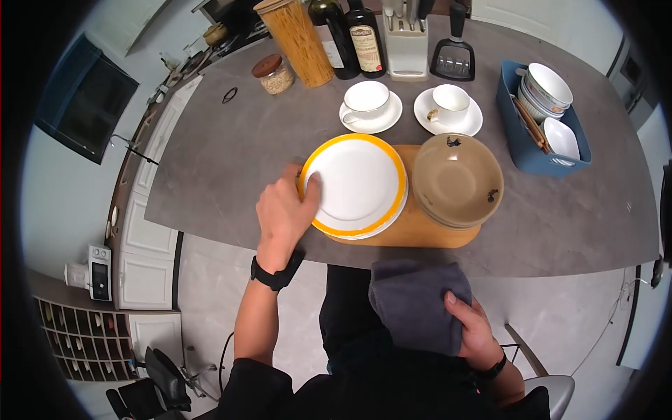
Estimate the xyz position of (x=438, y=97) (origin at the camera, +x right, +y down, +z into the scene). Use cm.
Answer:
(16.4, -21.5, 33.7)

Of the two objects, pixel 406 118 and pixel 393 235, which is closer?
pixel 393 235

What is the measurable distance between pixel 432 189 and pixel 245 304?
342mm

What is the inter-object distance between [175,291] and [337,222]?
6.922ft

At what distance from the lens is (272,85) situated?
1.608 ft

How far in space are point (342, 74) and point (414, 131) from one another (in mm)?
248

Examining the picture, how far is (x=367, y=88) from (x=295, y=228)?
0.305 meters

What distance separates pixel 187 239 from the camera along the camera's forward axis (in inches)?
65.33

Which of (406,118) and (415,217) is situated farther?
(406,118)

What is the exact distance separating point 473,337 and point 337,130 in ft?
1.493

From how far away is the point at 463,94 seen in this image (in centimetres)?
32.5

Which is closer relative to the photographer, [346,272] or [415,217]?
[415,217]

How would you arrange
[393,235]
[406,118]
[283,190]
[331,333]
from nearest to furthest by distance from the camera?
[283,190] < [393,235] < [406,118] < [331,333]

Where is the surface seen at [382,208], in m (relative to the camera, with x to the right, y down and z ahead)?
(0.049, -0.008, 0.325)

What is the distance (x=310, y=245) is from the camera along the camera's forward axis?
0.384 metres

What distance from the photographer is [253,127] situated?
20.98 inches

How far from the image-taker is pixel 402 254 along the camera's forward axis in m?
0.336

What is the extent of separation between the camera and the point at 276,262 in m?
0.299

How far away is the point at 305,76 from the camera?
481 millimetres

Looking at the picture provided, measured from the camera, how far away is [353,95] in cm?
38.6

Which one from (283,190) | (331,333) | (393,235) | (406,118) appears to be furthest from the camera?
(331,333)

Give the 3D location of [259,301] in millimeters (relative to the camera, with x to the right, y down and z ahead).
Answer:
(-140, 137, 293)

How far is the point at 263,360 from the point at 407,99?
0.613 meters
